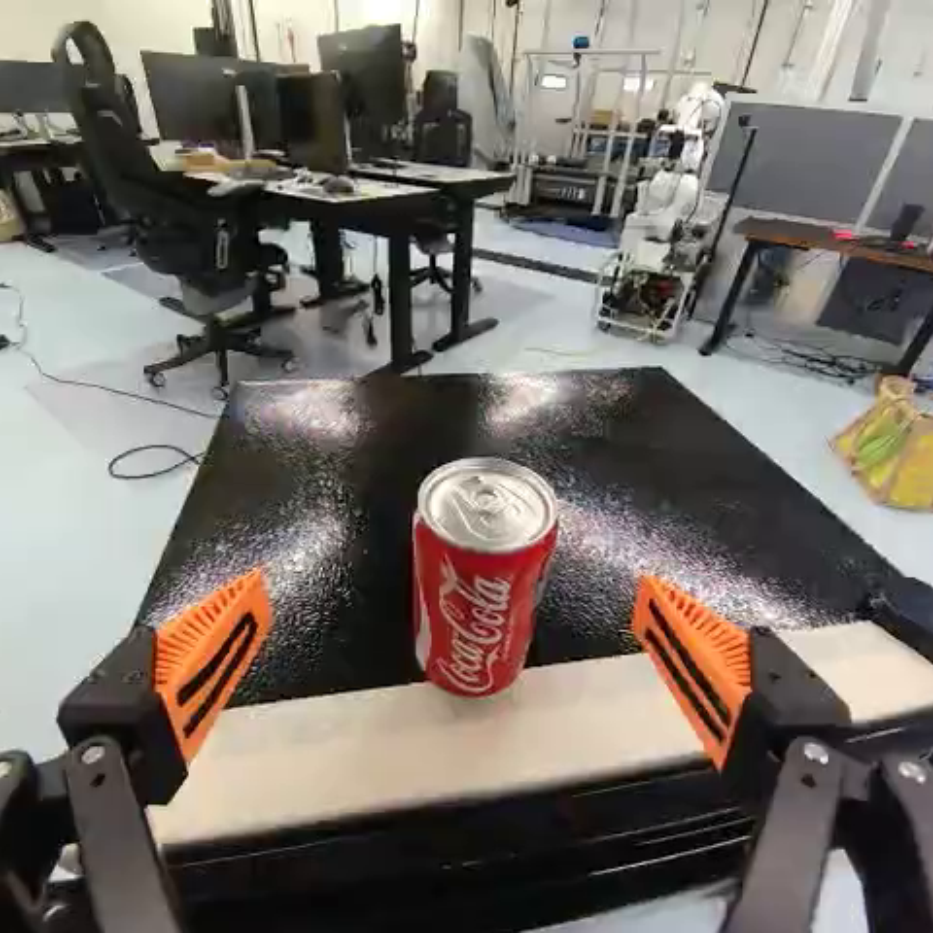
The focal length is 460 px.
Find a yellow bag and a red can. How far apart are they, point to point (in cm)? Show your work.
Yellow bag: pixel (900, 448), depth ≈ 161.3 cm
Red can: pixel (484, 516), depth ≈ 17.6 cm
Offset in the image plane ≈ 158.7 cm
Depth offset = 161.3 - 17.6 = 143.7 cm
Total distance = sqrt(offset in the image plane^2 + depth offset^2) = sqrt(158.7^2 + 143.7^2) = 214.1 cm
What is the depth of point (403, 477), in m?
0.374
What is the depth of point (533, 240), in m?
4.778
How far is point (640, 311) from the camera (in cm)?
275.6
